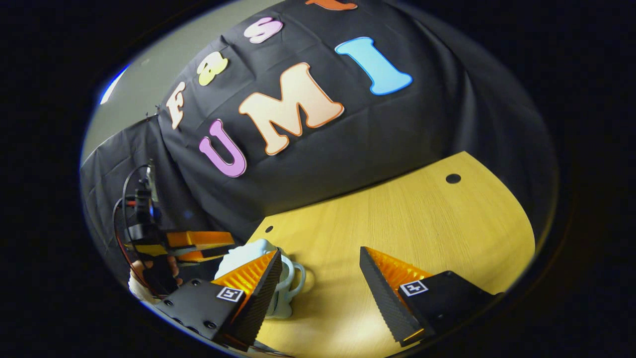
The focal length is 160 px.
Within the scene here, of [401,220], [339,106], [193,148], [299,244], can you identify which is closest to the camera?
[401,220]

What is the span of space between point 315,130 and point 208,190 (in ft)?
2.58

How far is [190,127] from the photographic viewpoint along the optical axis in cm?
63.5

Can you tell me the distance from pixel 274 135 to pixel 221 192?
20.81 inches

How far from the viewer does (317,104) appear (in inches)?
19.71

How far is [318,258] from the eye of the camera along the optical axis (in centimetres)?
45.7

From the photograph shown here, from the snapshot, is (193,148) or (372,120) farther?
(193,148)

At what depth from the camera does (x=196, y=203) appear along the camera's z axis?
2.868 ft

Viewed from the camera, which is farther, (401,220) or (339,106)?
(339,106)

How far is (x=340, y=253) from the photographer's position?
433mm

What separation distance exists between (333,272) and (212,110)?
3.011 ft

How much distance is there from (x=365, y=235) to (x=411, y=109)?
0.51m

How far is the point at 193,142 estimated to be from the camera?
682mm

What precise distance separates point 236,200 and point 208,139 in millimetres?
425

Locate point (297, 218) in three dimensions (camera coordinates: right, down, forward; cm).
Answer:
(-9.9, 18.2, 74.3)

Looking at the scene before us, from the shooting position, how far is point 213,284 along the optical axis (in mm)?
68

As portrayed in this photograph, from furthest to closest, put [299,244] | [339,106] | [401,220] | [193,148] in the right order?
[193,148] > [299,244] > [339,106] > [401,220]

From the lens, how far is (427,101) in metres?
0.39

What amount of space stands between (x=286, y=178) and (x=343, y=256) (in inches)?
17.08

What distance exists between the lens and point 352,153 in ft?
1.88

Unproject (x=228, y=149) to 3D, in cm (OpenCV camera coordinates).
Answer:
(-41.6, -18.5, 64.0)

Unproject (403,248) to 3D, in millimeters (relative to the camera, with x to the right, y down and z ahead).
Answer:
(220, 186, 335)

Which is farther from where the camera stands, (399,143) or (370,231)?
(399,143)
